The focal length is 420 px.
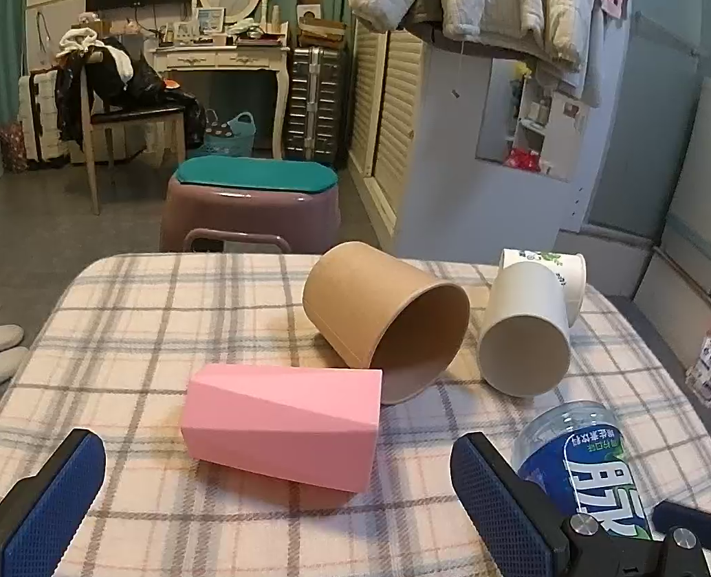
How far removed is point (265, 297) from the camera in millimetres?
357

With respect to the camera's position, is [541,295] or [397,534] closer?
[397,534]

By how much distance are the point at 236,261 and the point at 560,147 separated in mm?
1387

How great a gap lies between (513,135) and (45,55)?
2899 mm

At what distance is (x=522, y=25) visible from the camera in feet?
2.768

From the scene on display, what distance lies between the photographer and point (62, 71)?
128.3 cm

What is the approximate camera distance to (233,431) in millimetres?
186

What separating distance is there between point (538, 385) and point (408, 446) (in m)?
0.113

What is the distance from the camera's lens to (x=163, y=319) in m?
0.310

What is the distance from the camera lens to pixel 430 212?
1.324 metres

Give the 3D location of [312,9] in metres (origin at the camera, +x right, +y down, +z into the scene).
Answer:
(-0.173, -1.647, 2.094)

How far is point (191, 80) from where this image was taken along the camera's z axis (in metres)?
2.124

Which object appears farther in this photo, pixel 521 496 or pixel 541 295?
pixel 541 295

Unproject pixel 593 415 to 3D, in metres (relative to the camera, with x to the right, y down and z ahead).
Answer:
(0.132, 0.064, 0.196)

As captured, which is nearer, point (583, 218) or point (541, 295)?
point (541, 295)

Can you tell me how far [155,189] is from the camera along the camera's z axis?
188.7cm

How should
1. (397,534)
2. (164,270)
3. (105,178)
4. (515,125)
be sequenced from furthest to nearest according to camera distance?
(105,178) > (515,125) > (164,270) > (397,534)

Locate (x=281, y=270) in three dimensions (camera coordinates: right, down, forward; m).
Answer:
(-0.070, -0.017, 0.397)

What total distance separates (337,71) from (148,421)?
2219mm

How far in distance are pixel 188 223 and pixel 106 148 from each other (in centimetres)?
173.8

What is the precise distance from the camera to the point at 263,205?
27.73 inches

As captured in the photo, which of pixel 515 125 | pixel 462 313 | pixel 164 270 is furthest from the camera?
pixel 515 125

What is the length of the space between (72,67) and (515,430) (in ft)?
6.015
